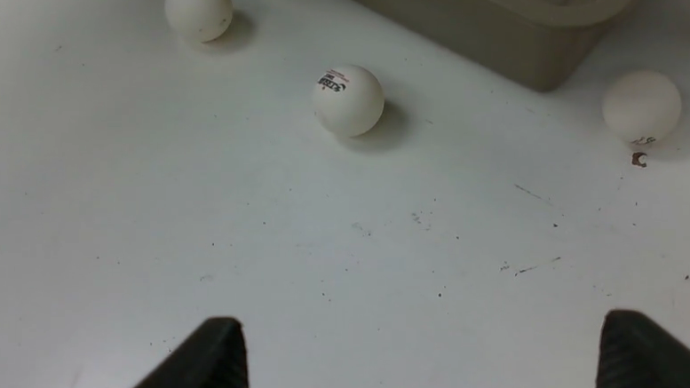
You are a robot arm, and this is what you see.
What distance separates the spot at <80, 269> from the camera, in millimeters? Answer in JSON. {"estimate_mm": 428}
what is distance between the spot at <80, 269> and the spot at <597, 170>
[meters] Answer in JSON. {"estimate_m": 0.278}
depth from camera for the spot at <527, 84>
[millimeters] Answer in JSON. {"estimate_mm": 462}
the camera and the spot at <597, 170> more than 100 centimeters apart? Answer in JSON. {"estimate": false}
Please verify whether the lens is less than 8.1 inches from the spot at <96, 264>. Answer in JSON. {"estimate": false}
